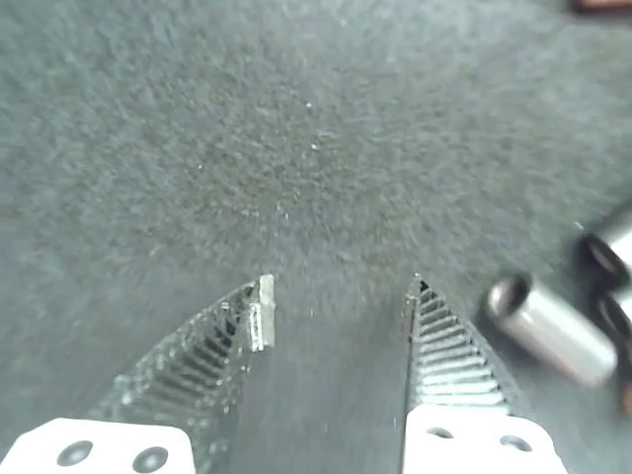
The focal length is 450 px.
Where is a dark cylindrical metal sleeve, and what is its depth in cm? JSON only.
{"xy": [545, 325], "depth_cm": 12.7}
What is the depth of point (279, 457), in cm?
14.2
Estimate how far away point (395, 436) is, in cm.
14.4
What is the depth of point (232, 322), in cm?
10.7
